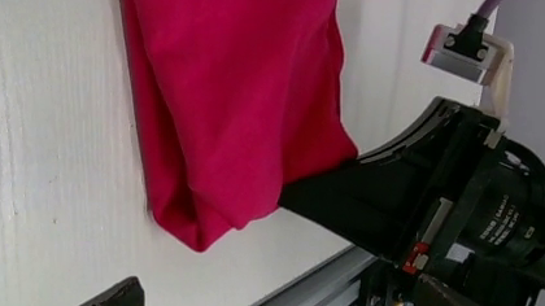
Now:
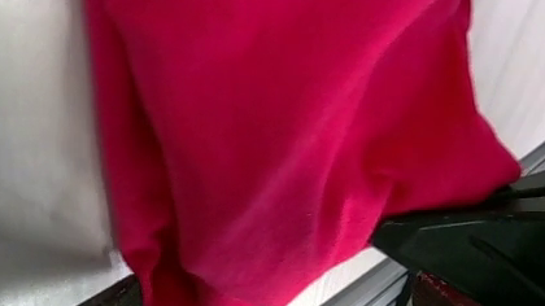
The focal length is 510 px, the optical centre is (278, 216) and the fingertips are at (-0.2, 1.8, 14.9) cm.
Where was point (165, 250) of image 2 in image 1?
[177, 185]
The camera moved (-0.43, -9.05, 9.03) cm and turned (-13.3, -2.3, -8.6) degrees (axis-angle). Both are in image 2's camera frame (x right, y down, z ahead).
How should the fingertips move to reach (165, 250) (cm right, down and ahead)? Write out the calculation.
In image 1: (177, 185)
Lens distortion: small
Without the rotation = (177, 185) rotated by (13.3, 2.3, 8.6) degrees = (209, 49)
Disparity in y = 49 - 250 = -201 px
Pixels from centre = 49 - 216 = -167 px
Depth = (focal length × move down - pixels from centre × move ahead) / disparity = (510 × (-9.05) - (-167) × 9.03) / (-201) = (-4615.5 - (-1508.01)) / (-201) = -3107.49 / (-201) = 15.5 cm
Right of the camera = (x - centre x) × depth / focal length = (165 - 278) × 15.5 / 510 = -3.4 cm
Down from the camera = (y - centre y) × depth / focal length = (250 - 216) × 15.5 / 510 = 1.0 cm
From the fingertips = (right, down, depth) - fingertips = (-3.4, 1.0, 15.5) - (-0.2, 1.8, 14.9) = (-3.2, -0.8, 0.6) cm
Between the fingers? maybe
